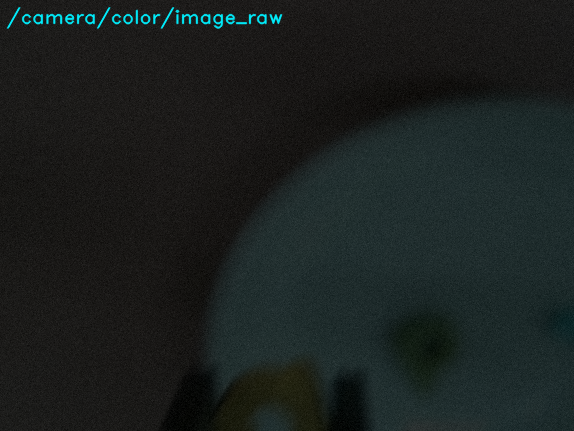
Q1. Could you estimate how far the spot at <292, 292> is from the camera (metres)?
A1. 0.263 metres

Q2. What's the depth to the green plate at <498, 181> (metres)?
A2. 0.247 metres

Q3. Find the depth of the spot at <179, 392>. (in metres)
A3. 0.152 metres

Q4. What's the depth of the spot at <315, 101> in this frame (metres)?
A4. 0.239 metres

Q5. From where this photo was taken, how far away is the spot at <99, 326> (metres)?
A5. 0.279 metres

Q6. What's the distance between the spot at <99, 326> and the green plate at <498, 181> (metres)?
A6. 0.163 metres

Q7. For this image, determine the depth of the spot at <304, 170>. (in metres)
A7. 0.250 metres

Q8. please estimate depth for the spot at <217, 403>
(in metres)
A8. 0.161 metres

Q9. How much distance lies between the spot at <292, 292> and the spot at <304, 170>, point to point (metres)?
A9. 0.047 metres

